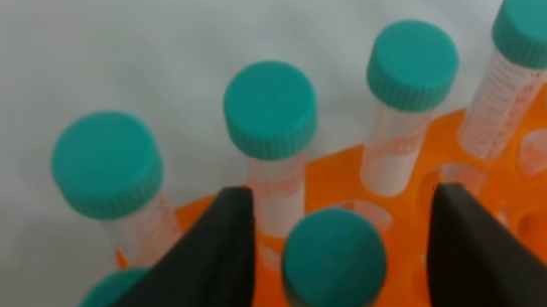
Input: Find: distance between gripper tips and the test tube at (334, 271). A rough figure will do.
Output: 2 centimetres.
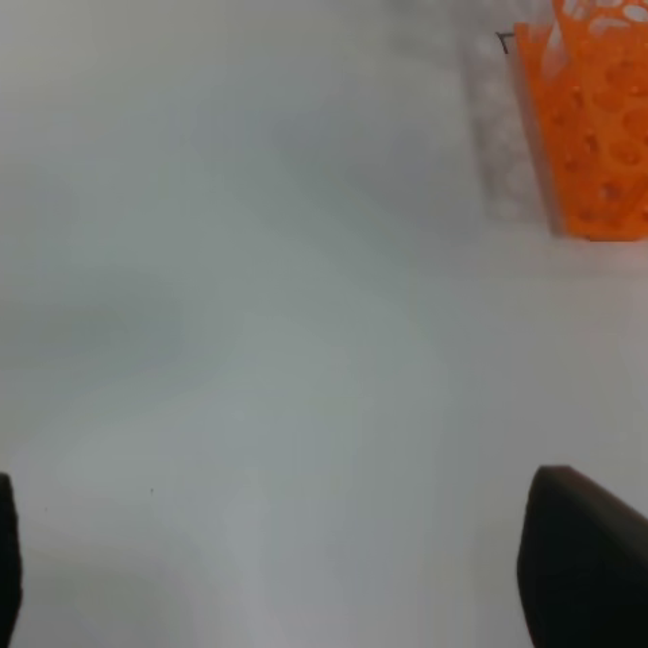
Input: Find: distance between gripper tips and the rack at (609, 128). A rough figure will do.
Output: 37 centimetres.
